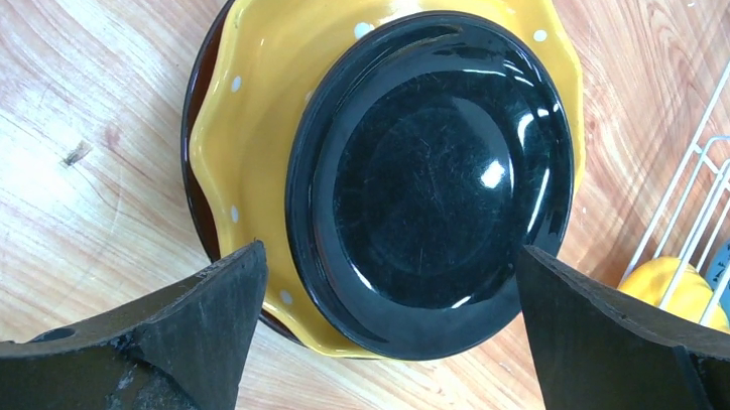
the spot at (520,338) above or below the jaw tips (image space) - below
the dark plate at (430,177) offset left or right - 1.7 cm right
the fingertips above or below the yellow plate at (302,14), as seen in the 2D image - below
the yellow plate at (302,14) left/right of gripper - left
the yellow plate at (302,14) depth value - 16.8 cm
